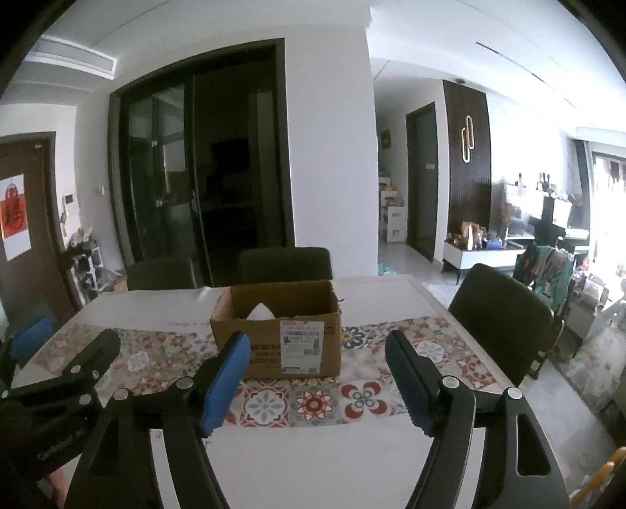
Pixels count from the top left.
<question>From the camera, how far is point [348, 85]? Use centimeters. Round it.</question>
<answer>128 centimeters</answer>
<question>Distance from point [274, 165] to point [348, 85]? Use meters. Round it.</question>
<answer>0.79 meters</answer>
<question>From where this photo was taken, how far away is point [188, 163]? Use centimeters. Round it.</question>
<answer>150 centimeters</answer>
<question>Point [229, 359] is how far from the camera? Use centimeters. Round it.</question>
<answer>10 centimeters</answer>
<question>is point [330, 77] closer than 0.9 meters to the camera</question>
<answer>no</answer>
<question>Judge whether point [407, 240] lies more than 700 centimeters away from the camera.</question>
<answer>no</answer>
